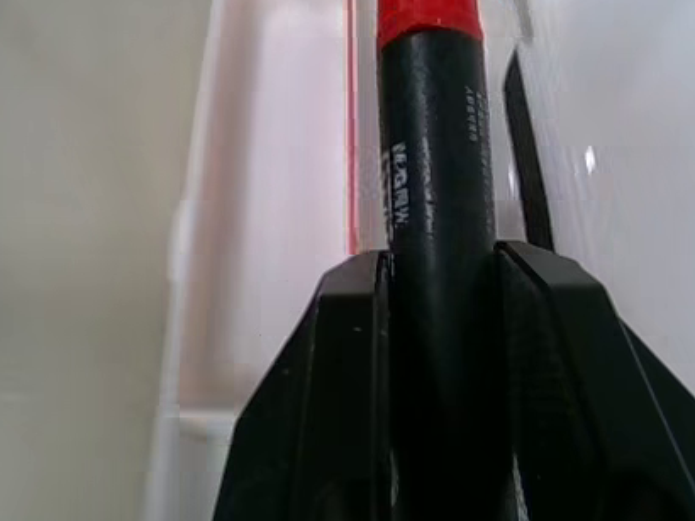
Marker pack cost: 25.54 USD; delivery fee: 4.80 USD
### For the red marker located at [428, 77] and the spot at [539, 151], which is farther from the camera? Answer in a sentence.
I'd go with the spot at [539, 151].

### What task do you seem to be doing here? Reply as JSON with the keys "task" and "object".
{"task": "holding or moving a gripped object", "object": "black marker-like object with a red end"}

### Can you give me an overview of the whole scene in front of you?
My two dark gripper fingers are closed around a black, pen-shaped object with a red end and some light printing on its side. Behind it is a pale, pinkish-white tray-like area with a thin red line along it, and a glossy white surface with a dark strip lies to the right. A plain beige-grey surface fills the left side.

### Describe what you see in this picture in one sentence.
A close-up shows a black marker-like object with a red end held between two dark gripper fingers, above white and pale surfaces.

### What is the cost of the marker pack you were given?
The marker pack costs 25.54 USD.

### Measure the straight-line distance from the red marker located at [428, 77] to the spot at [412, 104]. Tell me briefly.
About 0.005m.

